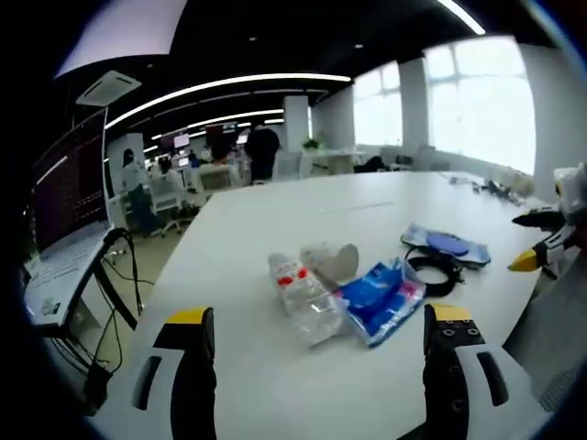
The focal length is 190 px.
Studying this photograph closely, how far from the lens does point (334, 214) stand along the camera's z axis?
0.606 m

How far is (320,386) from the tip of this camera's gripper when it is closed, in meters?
0.123

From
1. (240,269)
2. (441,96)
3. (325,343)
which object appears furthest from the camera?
(441,96)

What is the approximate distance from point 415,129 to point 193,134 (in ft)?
17.913

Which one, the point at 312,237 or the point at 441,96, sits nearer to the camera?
the point at 312,237

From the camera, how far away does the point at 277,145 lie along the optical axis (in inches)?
102.00

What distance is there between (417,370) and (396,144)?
378.9 centimetres

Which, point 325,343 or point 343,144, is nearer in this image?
point 325,343

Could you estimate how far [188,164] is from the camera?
2.830 meters

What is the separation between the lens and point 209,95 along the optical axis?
364.8cm

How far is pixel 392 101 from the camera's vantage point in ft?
9.614

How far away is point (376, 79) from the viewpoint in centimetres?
307.2

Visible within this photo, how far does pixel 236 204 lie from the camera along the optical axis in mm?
782

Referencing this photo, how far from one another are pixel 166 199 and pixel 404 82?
427.5cm

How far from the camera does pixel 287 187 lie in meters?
1.002

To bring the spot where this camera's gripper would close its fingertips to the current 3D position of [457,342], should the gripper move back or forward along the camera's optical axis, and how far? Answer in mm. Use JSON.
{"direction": "back", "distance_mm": 67}

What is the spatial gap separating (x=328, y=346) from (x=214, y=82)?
452.1cm

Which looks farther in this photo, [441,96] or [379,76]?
[379,76]

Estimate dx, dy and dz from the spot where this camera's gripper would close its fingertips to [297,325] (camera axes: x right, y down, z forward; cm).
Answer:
(-1.8, 8.0, 10.7)

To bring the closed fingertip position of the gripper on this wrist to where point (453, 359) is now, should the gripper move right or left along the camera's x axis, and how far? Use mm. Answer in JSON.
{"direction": "right", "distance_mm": 62}

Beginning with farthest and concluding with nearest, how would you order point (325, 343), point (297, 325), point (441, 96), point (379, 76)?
point (379, 76) → point (441, 96) → point (297, 325) → point (325, 343)

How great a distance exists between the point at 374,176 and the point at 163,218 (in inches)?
119.73

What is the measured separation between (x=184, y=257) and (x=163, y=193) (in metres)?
2.594

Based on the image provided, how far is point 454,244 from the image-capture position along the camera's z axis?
35.7 cm

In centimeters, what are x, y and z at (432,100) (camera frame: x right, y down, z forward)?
(181.6, -191.3, 208.9)

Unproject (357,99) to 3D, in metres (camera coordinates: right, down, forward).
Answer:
(1.070, -3.069, 3.923)

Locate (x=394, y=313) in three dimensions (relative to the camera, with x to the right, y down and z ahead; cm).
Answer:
(11.2, 11.9, 23.1)
